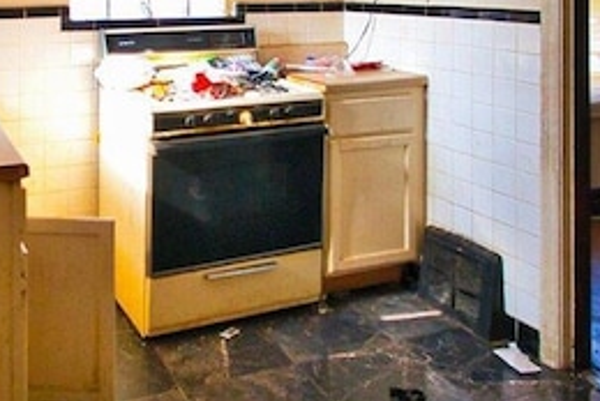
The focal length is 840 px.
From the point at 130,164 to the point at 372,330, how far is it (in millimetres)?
1142

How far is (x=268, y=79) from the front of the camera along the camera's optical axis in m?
3.55

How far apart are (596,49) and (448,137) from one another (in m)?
2.02

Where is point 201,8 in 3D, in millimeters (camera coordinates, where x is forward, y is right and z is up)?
(3882, -466, 915)

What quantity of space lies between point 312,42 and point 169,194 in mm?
1394

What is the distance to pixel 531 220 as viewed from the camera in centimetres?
313

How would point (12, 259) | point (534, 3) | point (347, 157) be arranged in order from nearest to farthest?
point (12, 259)
point (534, 3)
point (347, 157)

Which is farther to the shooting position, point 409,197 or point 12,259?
point 409,197

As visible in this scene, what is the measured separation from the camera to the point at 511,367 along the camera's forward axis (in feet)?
10.1

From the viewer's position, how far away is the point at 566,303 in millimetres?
3043

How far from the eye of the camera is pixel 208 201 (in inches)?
125

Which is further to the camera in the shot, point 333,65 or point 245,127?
point 333,65

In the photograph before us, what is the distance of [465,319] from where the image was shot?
3422 millimetres

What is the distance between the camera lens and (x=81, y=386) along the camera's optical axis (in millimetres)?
2293

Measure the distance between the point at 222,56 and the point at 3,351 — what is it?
2.12 m

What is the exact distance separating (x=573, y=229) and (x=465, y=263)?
53 centimetres

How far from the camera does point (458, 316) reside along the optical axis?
346 cm

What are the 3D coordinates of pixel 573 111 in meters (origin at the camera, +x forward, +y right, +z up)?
(2.96, 0.95, 0.32)

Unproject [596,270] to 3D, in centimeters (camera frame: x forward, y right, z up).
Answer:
(408, 139, -32)

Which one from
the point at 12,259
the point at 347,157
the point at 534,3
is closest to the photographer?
the point at 12,259

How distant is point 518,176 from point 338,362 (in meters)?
0.95

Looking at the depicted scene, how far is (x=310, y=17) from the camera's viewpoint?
4.09m

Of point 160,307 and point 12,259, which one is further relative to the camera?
point 160,307
